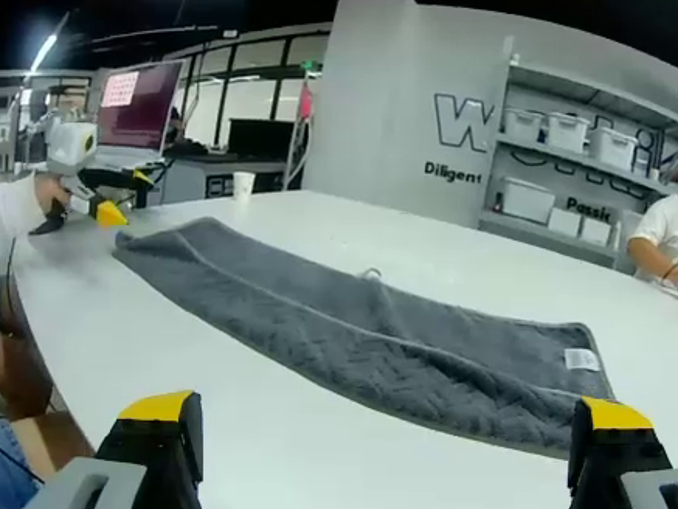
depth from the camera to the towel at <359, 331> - 13.9 inches
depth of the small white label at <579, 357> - 12.3 inches
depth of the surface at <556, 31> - 75.9 inches
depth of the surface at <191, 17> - 21.8 inches
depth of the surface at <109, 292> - 13.8 inches
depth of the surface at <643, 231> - 35.5 inches
